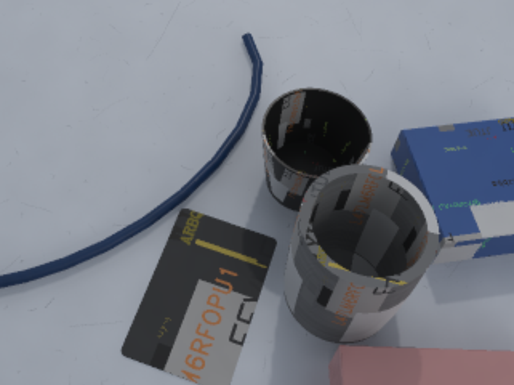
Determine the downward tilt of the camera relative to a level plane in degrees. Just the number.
58

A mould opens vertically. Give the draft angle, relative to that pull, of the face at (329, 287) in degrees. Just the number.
0

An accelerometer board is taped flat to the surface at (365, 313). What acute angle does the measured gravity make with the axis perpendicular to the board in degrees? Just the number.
89

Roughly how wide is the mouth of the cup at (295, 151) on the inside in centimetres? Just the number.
5.4

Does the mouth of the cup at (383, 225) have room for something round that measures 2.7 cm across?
yes

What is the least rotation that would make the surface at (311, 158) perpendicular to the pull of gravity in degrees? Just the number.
0

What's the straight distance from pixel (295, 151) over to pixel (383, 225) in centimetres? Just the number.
7.5

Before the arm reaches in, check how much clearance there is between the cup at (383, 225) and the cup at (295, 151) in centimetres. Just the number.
0.8

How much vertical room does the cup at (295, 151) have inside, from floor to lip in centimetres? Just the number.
3.9

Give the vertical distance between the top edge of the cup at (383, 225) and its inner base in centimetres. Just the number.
6.8

